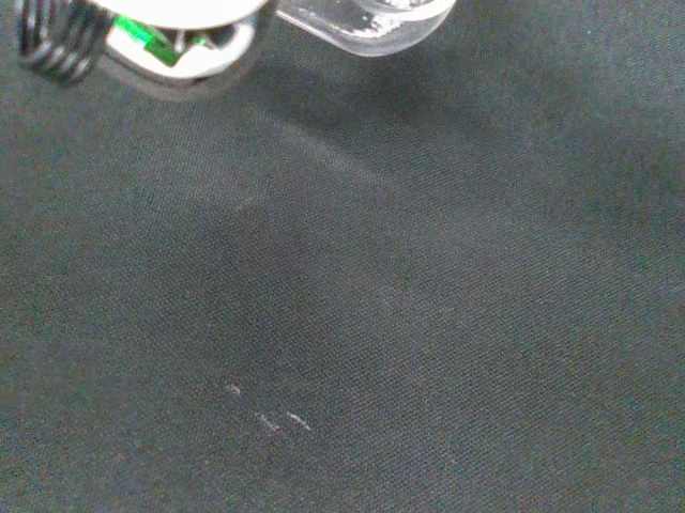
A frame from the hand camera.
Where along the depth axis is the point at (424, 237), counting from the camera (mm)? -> About 157mm.
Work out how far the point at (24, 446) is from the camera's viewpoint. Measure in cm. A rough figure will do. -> About 13cm.
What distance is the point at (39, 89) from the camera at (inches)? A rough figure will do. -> About 6in.
